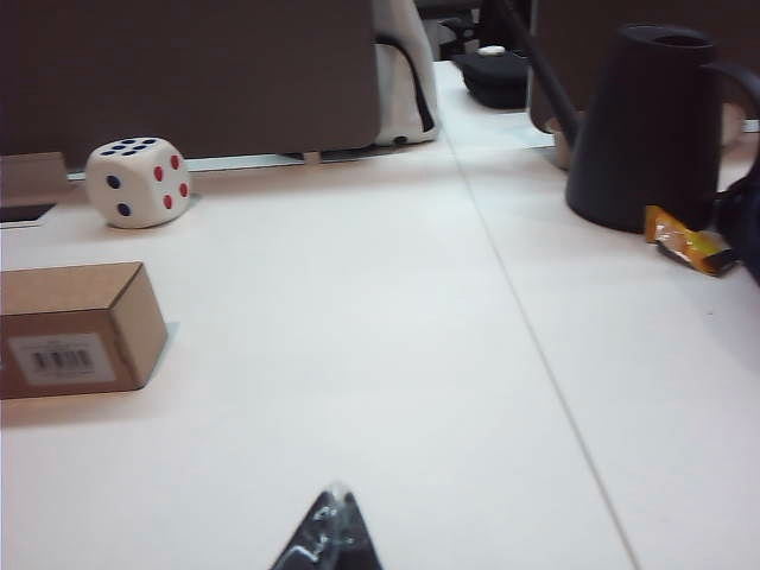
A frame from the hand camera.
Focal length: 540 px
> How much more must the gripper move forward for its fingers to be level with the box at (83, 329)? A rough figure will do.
213 millimetres
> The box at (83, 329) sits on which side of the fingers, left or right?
left
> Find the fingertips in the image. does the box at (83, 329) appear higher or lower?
higher
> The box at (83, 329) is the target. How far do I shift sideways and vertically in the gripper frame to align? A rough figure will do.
left by 188 millimetres / down by 124 millimetres
